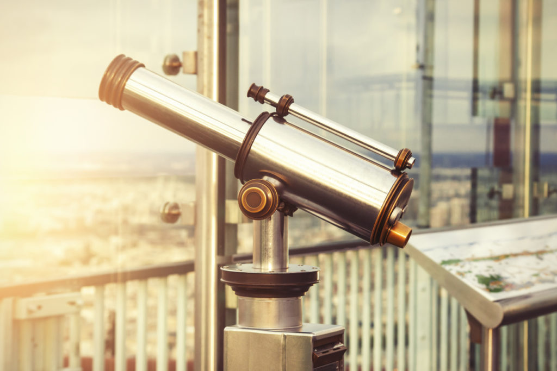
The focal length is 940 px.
How long do you think the chrome telescope barrel near (x=273, y=155) is? No need to be exact.
Answer: 2 ft
Compute the depth of the metal post near (x=271, y=243) in camera coordinates. No need to be exact.
Answer: 6 ft
Please tell me how long the telescope sighting rod near (x=339, y=130) is. No need to be exact.
Answer: 1 ft
the depth at the brass fitting near (x=258, y=199)? No need to be exact.
Answer: 6 ft
